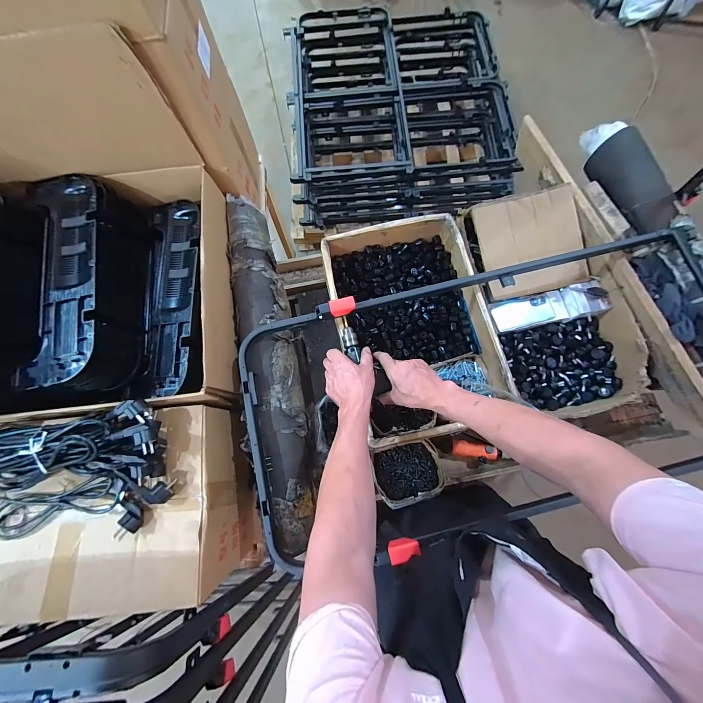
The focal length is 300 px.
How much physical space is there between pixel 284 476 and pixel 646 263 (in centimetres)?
101.5

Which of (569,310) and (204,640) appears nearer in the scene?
(204,640)

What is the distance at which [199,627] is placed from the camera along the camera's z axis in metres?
0.530

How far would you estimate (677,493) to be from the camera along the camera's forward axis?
28.6 centimetres

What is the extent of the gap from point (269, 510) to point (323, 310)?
0.406 m

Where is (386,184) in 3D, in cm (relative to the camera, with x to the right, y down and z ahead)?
(18.9, -88.8, 160.7)

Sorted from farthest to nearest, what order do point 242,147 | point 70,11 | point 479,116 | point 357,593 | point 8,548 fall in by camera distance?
1. point 479,116
2. point 242,147
3. point 8,548
4. point 70,11
5. point 357,593

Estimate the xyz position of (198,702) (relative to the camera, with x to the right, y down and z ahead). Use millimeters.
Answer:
(-258, 593, 511)

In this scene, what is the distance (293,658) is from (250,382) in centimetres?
43.9

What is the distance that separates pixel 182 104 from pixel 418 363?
0.696 metres

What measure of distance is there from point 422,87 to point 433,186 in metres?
0.468

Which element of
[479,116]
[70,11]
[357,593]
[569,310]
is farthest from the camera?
[479,116]

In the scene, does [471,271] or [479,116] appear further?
[479,116]

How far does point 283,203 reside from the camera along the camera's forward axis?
1948 mm

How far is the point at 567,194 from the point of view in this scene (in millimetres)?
805

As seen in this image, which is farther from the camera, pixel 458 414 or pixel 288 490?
pixel 288 490

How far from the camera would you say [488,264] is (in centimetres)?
80.9

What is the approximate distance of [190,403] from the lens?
58.9 centimetres

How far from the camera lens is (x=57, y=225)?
67.4cm

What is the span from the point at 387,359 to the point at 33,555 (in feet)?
2.409

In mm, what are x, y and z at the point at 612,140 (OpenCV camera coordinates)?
(753, -609, 873)

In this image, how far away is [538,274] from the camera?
0.781m

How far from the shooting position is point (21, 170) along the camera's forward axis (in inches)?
26.65
